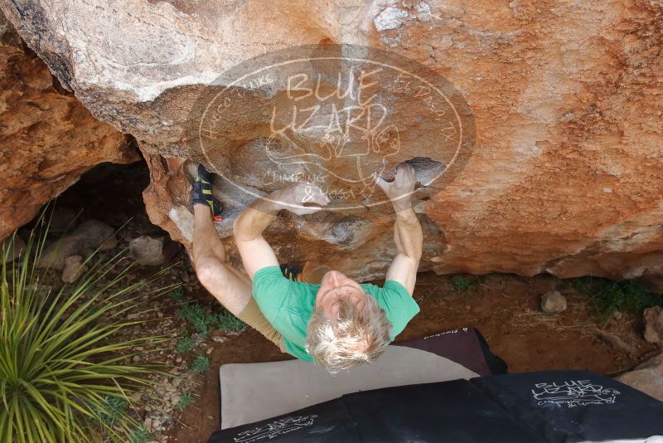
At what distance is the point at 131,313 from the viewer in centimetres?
331

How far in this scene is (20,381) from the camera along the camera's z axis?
99.6 inches

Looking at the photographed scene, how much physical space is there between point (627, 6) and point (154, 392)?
109 inches

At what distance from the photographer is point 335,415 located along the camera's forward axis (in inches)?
99.7

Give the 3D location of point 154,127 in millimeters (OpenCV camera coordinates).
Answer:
(-598, -318, 1867)

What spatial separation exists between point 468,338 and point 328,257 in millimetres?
1040

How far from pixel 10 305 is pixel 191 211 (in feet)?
3.70

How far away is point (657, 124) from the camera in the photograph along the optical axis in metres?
1.84

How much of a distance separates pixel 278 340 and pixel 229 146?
90cm

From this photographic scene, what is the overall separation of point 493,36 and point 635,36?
1.29 feet

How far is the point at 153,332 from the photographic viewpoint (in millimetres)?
3221

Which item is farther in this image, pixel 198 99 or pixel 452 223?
pixel 452 223

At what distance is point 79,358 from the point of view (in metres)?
2.87

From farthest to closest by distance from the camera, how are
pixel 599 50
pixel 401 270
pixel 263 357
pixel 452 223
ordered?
1. pixel 263 357
2. pixel 452 223
3. pixel 401 270
4. pixel 599 50

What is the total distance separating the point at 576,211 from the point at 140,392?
7.76ft

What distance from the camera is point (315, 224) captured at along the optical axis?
8.52 feet

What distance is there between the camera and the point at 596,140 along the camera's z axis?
1940 millimetres

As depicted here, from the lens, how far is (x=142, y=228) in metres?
3.68

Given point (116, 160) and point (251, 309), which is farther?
point (116, 160)

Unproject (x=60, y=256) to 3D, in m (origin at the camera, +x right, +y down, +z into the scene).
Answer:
(-1.68, 0.22, 3.44)

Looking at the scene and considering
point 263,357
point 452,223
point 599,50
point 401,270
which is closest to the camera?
point 599,50

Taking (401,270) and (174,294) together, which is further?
(174,294)

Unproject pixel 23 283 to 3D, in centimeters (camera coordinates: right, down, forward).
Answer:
(-151, 30, 270)
